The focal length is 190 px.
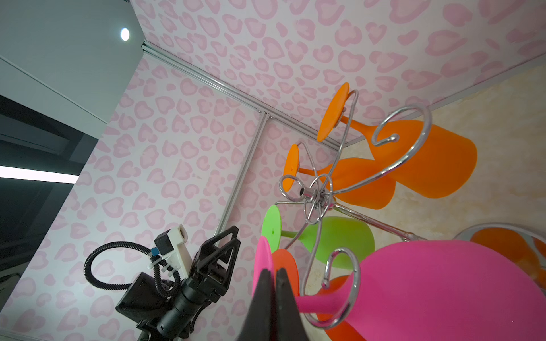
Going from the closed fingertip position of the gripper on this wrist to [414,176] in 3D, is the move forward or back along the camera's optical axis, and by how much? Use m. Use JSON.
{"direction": "forward", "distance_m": 0.145}

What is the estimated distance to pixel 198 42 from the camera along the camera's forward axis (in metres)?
0.680

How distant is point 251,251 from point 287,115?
59.0 centimetres

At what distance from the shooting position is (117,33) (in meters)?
1.928

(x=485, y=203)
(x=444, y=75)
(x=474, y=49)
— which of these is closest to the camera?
(x=485, y=203)

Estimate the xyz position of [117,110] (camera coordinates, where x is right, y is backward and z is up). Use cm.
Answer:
(-60.9, -75.6, 22.6)

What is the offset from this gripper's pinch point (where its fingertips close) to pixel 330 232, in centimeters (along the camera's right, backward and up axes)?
(9.6, -21.1, -4.0)

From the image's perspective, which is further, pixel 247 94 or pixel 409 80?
pixel 247 94

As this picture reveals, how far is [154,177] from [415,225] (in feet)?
2.841

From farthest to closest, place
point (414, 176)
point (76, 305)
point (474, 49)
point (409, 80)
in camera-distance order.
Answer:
point (76, 305)
point (409, 80)
point (474, 49)
point (414, 176)

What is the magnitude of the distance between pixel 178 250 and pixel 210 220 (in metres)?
0.458

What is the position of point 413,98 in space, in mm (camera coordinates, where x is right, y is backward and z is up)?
(405, -543, 195)

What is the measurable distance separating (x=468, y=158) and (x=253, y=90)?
73.4 cm

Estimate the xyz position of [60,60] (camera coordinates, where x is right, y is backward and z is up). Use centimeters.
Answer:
(-171.4, -155.6, 85.1)

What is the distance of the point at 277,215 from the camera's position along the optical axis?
0.922 ft

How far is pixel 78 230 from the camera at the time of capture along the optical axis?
2.246 feet

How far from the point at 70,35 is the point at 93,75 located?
14.52 inches

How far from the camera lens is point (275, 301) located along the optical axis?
7.5 cm

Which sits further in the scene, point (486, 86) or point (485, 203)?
point (486, 86)

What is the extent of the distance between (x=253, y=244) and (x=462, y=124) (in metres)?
0.751

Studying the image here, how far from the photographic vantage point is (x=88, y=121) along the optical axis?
2.051m

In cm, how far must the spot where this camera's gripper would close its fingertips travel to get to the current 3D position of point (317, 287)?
69.7

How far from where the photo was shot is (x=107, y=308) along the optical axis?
0.676m

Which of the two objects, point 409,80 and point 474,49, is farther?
point 409,80

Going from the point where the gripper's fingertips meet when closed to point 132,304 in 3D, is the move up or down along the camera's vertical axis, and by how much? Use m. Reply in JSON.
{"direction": "down", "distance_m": 0.157}

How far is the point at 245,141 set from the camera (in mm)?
861

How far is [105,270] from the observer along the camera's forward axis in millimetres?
688
